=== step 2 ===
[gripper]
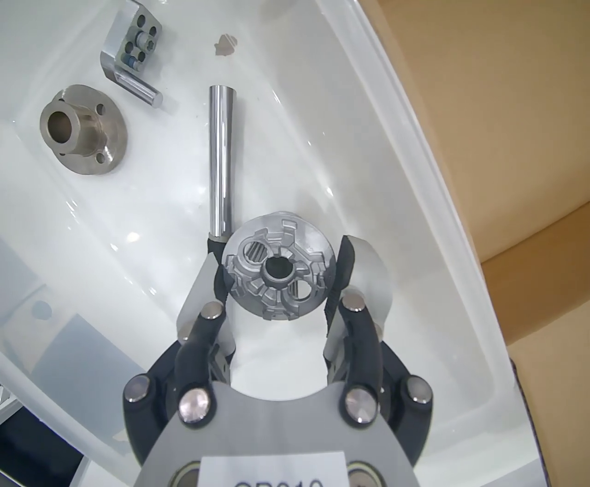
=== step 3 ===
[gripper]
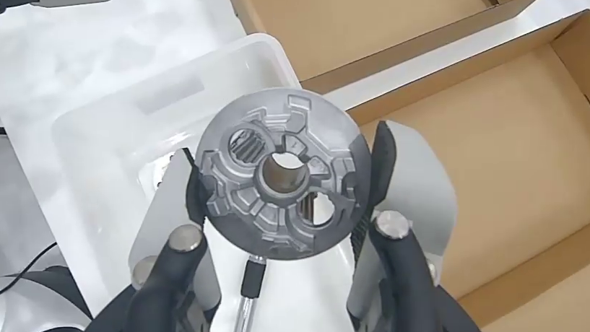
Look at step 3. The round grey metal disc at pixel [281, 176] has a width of 5 cm.
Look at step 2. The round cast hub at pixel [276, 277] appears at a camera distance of 11 cm.
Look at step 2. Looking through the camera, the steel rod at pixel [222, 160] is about 14 cm away.
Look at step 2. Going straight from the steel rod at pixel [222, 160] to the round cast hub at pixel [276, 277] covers 9 cm.
